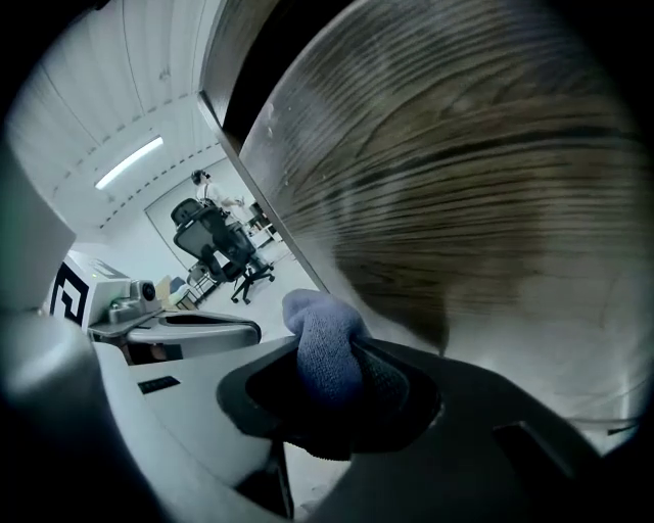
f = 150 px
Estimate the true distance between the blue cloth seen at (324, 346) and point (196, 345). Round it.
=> 10 cm
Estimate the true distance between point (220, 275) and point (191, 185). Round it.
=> 328 cm
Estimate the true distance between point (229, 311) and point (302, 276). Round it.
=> 107 cm
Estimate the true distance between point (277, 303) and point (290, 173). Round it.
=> 132 cm
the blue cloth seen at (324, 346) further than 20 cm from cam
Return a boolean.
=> false
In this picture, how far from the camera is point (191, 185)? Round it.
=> 277 cm
